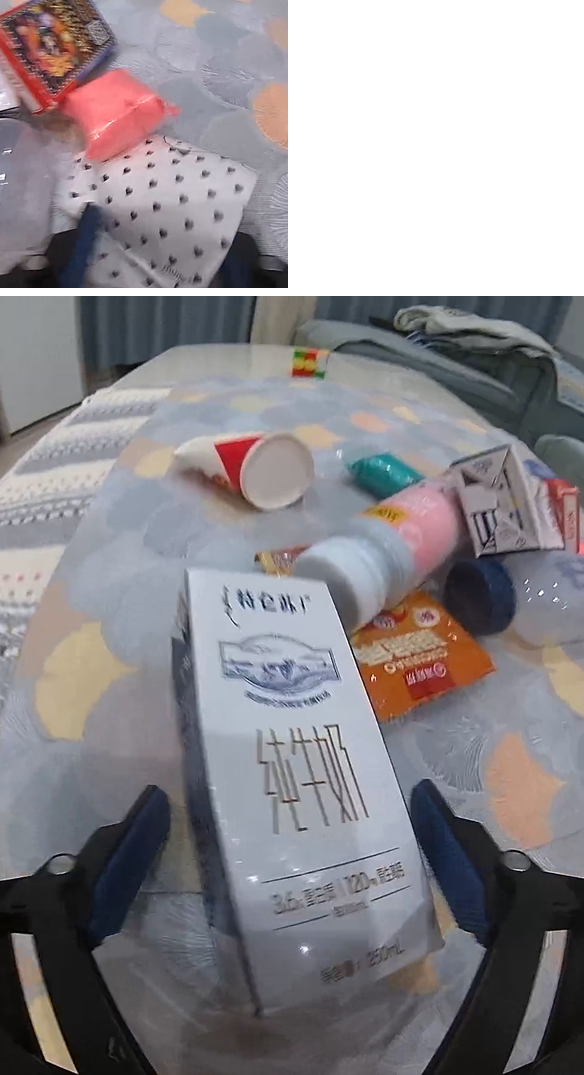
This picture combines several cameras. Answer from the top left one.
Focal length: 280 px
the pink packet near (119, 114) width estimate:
4 cm
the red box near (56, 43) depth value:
15 cm
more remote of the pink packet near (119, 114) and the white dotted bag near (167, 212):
the pink packet
